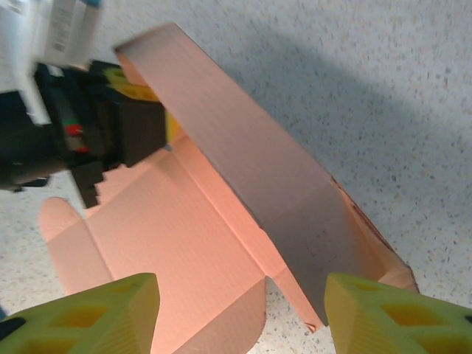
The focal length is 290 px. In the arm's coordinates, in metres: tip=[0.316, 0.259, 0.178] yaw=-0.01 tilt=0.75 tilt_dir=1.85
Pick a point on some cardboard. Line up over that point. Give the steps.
Cardboard: pixel (225, 212)
Spot straight below the gripper: (287, 267)
Gap right in the picture ≈ -0.049 m
Gap up in the picture ≈ 0.045 m
Picture right, in the arm's axes = (cos(yaw), sin(yaw)) = (cos(-0.01), sin(-0.01)) = (1.000, -0.010)
Picture up, in the arm's axes = (-sin(yaw), cos(yaw)) = (0.010, 1.000)
Move = gap right * picture right + gap up * picture up = -0.049 * (1.000, -0.010) + 0.045 * (0.010, 1.000) = (-0.049, 0.045) m
New position = tip + move = (0.316, 0.259) + (-0.049, 0.045) = (0.267, 0.304) m
Distance to move = sqrt((-0.049)^2 + 0.045^2) = 0.067 m
Lined up already (within 0.02 m)? 0.067 >= 0.02, so no
